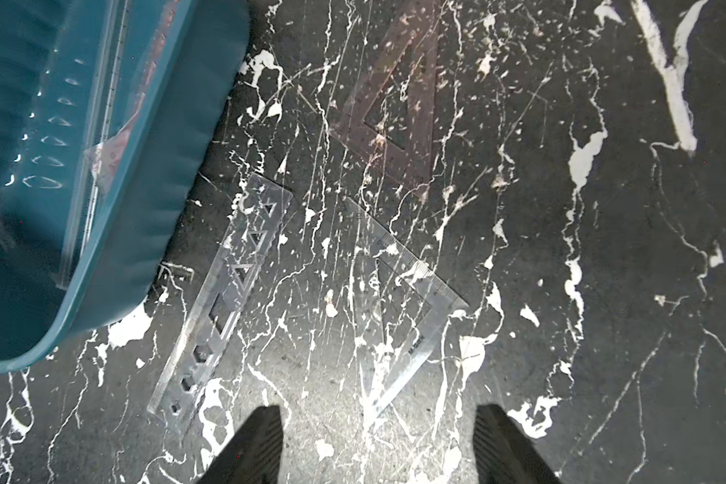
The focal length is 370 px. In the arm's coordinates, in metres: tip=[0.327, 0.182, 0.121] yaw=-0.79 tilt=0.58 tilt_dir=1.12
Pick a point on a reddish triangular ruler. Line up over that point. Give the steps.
Reddish triangular ruler: pixel (410, 38)
Where the gripper would land: (431, 330)
Offset right in the image ≈ -0.011 m
Offset up in the image ≈ 0.155 m
Image right, in the arm's axes = (cos(yaw), sin(yaw)) = (cos(-0.79), sin(-0.79)) = (0.704, -0.710)
Image up, in the arm's axes = (-sin(yaw), cos(yaw)) = (0.710, 0.704)
Move = offset right × image right + offset up × image up = -0.011 × (0.704, -0.710) + 0.155 × (0.710, 0.704) = (0.102, 0.117) m
Target = tip + move = (0.327, 0.182) + (0.102, 0.117) = (0.429, 0.299) m
Length of the move = √(0.102² + 0.117²) = 0.155 m
Lined up before the move (within 0.02 m)? 0.155 ≥ 0.02, so no
